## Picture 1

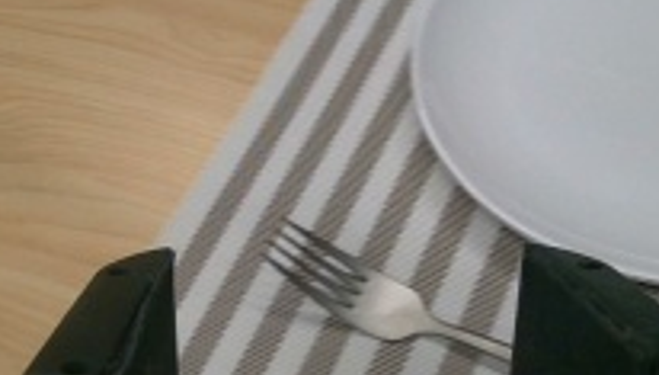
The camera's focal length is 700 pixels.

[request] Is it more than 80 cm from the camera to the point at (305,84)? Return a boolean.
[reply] false
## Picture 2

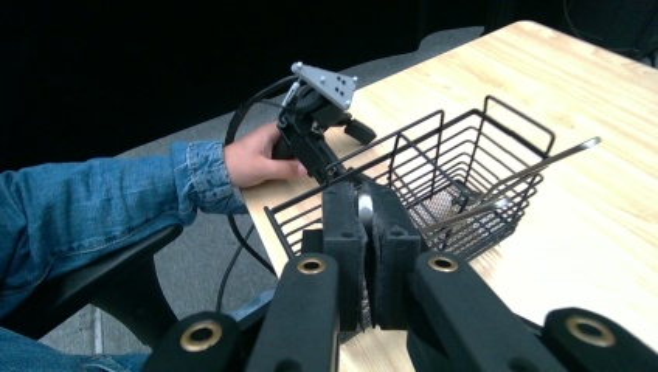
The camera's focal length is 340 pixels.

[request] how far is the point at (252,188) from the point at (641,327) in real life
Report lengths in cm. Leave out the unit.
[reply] 40.7
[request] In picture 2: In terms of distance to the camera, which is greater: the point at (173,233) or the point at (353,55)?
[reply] point at (353,55)
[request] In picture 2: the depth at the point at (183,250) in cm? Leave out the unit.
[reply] 117.3
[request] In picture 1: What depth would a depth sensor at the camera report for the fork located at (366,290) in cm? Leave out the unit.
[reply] 26.1
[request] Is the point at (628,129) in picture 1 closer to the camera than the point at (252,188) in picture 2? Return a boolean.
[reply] true
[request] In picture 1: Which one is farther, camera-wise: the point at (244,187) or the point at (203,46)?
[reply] point at (203,46)
